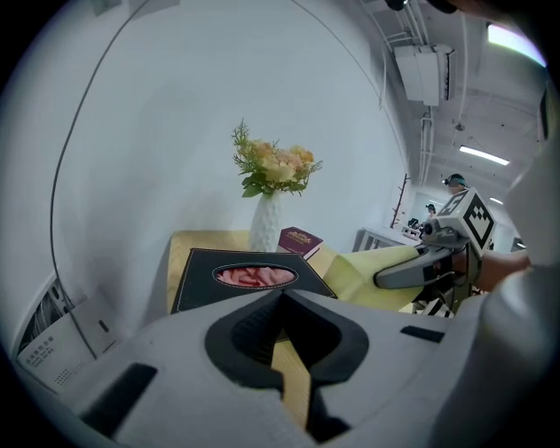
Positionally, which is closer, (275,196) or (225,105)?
(275,196)

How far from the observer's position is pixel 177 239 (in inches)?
13.48

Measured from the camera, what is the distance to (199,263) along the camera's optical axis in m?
0.164

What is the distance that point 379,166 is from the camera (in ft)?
3.792

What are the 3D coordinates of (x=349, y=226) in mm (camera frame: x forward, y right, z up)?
(1069, 591, -22)

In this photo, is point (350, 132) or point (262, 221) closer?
point (262, 221)

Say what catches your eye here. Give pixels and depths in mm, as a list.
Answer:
- box (249, 274): 188 mm

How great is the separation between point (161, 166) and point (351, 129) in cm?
105.8

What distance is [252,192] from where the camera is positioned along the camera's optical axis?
0.841ft

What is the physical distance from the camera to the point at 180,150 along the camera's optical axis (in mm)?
323

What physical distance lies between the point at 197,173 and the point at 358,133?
1071 mm

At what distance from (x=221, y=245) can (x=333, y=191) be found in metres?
0.710

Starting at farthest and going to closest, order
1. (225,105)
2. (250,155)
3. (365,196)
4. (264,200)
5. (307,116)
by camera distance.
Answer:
(365,196) > (307,116) > (225,105) > (264,200) > (250,155)

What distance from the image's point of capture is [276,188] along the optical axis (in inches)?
10.60

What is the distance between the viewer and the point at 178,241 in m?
0.339

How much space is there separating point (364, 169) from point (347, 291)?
1.143 meters

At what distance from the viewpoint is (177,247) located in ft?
1.039

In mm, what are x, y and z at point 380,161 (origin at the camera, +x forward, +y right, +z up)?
(1145, 1054, 657)
